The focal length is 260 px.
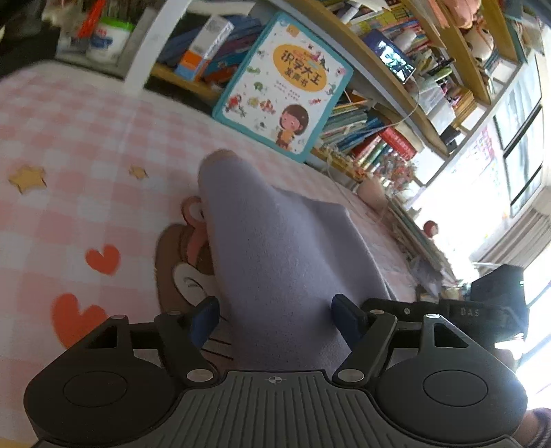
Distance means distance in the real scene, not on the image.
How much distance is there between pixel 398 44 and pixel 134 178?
0.685 metres

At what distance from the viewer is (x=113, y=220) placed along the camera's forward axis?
16.4 cm

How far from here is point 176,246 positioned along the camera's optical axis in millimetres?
189

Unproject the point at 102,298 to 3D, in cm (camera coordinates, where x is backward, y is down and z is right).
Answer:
(-12.2, 3.6, -10.2)

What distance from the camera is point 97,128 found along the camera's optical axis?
221 millimetres

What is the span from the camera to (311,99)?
0.522m

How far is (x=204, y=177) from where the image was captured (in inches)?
7.65

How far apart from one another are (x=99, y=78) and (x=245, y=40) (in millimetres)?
315

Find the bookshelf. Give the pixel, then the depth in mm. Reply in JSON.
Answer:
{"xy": [396, 86], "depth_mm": 530}

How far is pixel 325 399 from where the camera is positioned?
2.06 inches

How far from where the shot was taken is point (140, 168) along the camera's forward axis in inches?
8.90

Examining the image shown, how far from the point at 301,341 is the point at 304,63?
557mm

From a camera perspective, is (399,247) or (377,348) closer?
(377,348)

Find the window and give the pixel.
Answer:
(517, 145)

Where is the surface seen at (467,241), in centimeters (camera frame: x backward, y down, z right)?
(-200.3, 4.3, 186.5)

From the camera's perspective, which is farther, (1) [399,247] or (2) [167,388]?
(1) [399,247]

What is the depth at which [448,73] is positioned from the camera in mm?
477

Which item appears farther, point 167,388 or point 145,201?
point 145,201

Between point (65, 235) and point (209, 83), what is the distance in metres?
0.466
